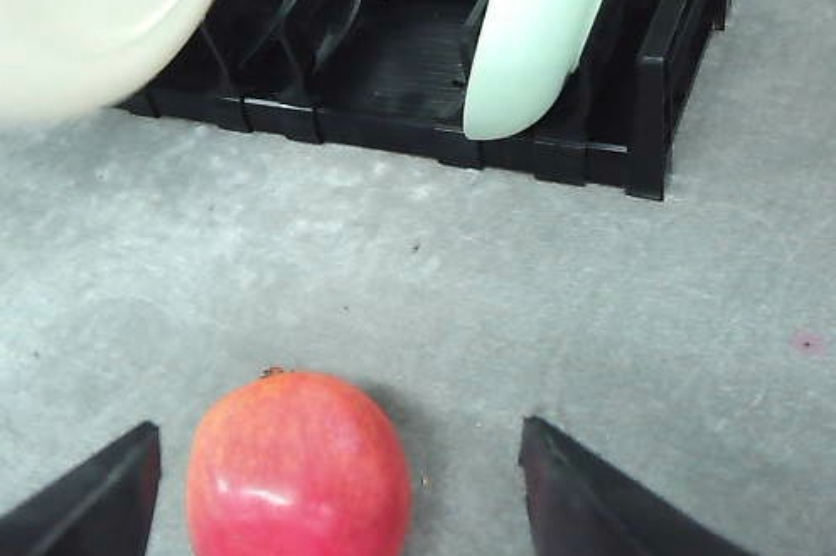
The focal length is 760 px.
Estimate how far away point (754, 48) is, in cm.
34.9
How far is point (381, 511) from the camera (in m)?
0.24
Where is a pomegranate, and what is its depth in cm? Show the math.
Position in the image: (299, 474)
Edge pixels: (187, 493), (410, 493)
Span in pixels = 410 - 187 = 223 px
Actual span: about 7.2 cm
Depth = focal length * actual span / span in pixels = 760 * 7.2 / 223 = 24.5 cm
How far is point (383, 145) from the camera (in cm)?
38.8
